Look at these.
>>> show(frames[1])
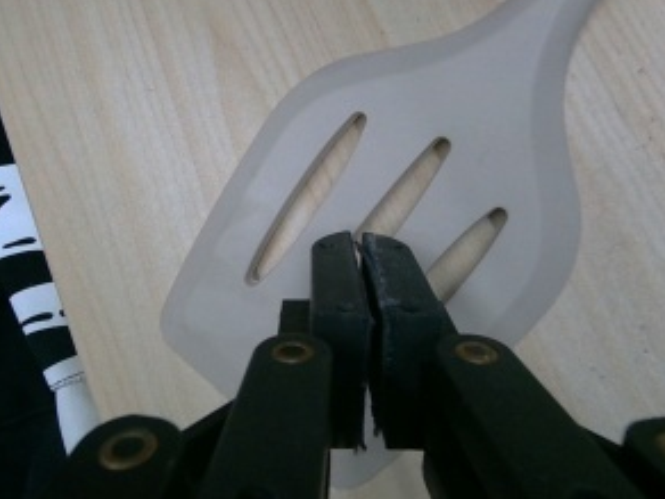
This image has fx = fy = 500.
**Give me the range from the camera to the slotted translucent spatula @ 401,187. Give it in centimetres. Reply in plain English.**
Looks like 11.9 cm.

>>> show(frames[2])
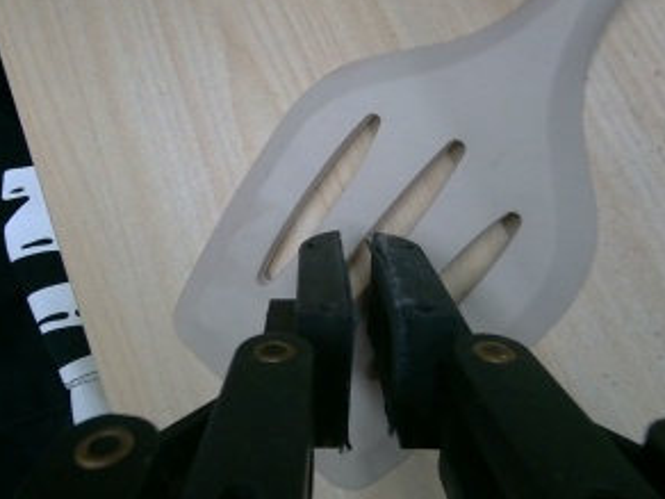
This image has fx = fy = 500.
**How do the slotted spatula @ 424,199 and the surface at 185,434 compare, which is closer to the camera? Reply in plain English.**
Looks like the surface at 185,434.

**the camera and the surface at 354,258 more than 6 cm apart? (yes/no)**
Yes.

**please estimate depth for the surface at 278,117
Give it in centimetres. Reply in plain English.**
It's about 12.7 cm away.

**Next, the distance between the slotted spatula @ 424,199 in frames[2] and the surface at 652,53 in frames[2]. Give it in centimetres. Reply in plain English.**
Around 5.9 cm.

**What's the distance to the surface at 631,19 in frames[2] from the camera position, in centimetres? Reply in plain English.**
Around 11.4 cm.

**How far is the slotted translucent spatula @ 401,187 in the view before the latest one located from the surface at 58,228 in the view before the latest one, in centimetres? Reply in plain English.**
Looks like 9.3 cm.

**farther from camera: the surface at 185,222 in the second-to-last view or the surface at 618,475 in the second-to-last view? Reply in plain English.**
The surface at 185,222 in the second-to-last view lies farther out.

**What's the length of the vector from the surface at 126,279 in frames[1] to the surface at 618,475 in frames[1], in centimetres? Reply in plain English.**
I'd say 11.4 cm.

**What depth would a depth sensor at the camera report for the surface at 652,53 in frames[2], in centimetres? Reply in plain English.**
Roughly 11.2 cm.

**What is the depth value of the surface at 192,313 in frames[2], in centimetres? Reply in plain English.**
Around 12.6 cm.

